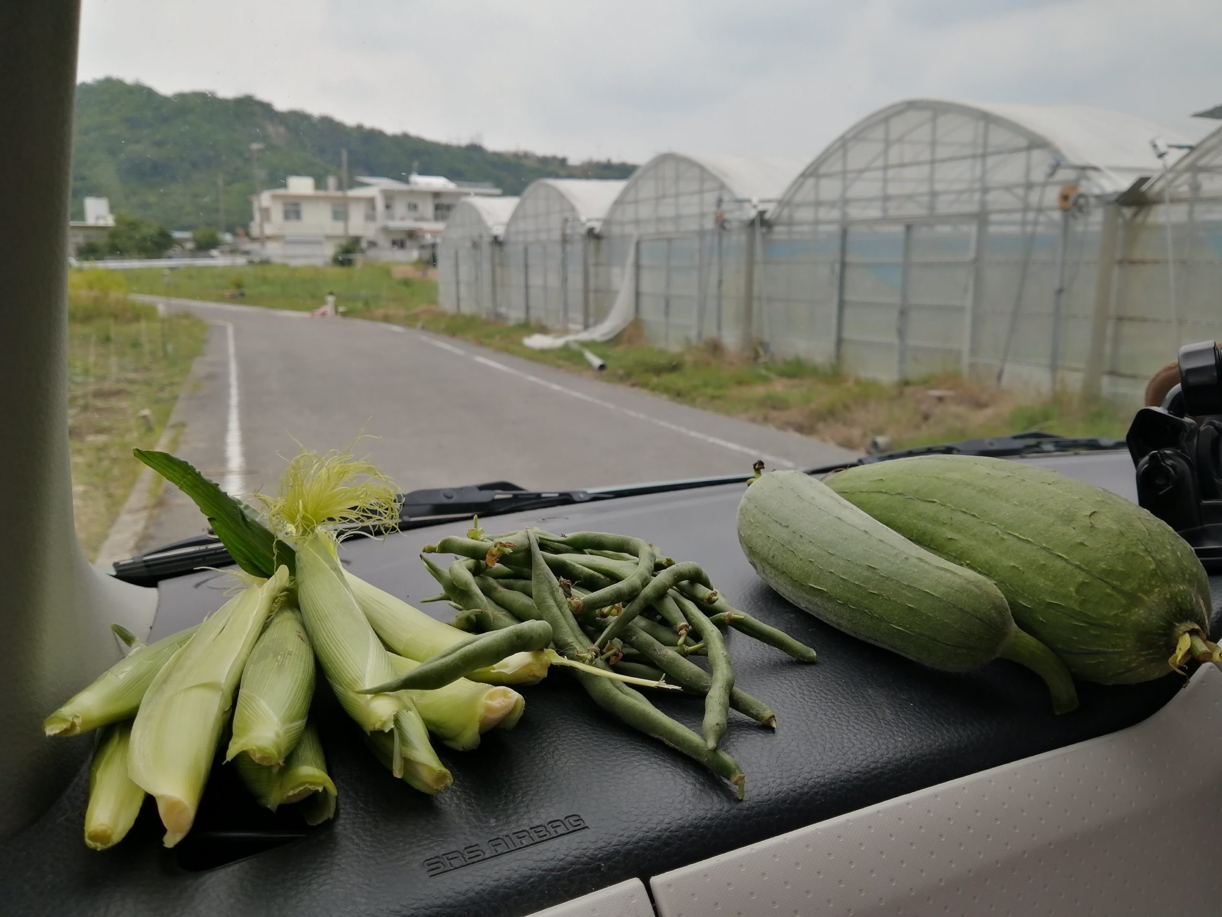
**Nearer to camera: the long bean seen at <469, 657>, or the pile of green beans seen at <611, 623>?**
long bean

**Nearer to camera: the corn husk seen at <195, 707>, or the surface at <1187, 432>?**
corn husk seen at <195, 707>

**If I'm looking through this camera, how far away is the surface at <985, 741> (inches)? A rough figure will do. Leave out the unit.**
36

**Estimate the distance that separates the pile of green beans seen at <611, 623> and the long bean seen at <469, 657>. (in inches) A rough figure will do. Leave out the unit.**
6

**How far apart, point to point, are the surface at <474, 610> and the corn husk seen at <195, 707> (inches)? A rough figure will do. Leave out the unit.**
9

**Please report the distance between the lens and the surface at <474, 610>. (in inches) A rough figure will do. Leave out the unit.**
37

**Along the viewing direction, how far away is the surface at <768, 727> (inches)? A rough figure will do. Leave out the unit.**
36

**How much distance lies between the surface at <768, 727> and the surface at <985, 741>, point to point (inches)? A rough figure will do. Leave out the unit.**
6

